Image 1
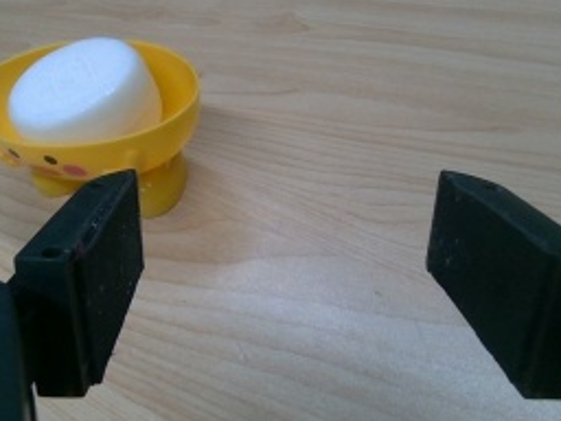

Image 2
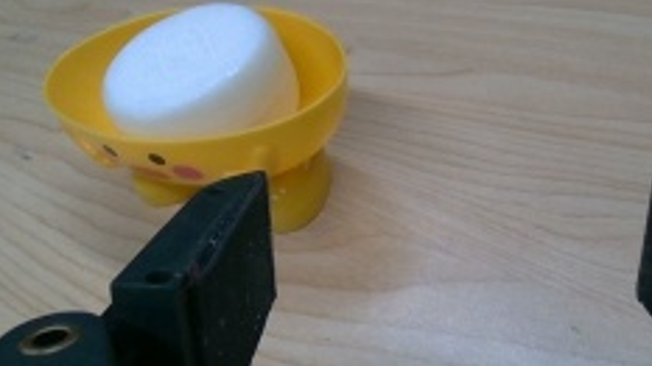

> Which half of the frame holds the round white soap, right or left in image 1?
left
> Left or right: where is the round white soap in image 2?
left
